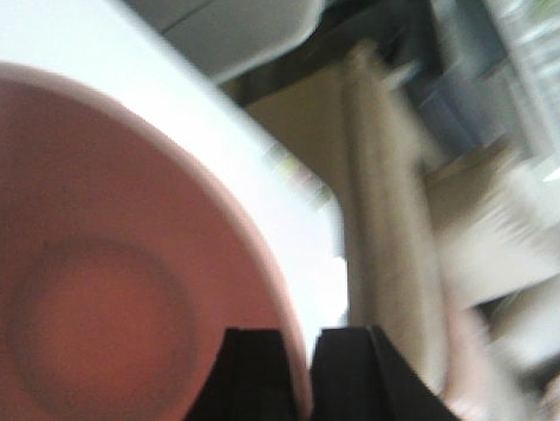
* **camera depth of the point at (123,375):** 16.3 cm
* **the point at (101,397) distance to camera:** 16.3 cm
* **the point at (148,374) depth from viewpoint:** 16.2 cm
